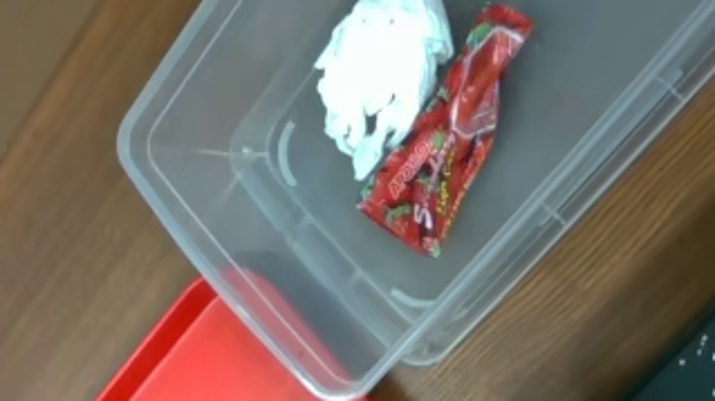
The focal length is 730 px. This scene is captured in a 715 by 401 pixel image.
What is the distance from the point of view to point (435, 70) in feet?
1.258

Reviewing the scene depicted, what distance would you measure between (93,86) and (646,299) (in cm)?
39.6

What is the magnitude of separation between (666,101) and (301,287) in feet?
0.740

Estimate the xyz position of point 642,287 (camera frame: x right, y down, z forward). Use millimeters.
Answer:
(143, 44, 353)

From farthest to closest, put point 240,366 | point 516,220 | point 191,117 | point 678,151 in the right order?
1. point 240,366
2. point 191,117
3. point 678,151
4. point 516,220

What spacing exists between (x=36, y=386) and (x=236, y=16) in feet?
1.102

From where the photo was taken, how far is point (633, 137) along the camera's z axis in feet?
1.157

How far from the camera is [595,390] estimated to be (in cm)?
36.3

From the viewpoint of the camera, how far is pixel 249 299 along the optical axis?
346mm

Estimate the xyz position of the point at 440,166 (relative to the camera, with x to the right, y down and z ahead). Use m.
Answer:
(0.045, -0.018, 0.389)

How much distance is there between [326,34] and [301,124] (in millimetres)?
55

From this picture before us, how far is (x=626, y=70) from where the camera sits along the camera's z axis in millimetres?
354

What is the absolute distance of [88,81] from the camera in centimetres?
53.1

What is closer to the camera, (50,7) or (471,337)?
(471,337)

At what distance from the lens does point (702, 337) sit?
33.5 cm

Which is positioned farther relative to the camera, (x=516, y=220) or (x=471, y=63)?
(x=471, y=63)

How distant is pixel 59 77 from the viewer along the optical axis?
1.789 feet

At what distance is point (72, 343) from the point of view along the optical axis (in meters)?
0.534

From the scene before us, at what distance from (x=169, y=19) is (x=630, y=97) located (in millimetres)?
333

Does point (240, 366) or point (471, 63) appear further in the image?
point (240, 366)

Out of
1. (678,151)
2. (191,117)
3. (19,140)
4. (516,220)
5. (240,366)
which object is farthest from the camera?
(19,140)

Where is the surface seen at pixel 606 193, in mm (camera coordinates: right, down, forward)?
(128, -3, 361)

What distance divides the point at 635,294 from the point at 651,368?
3.7 cm
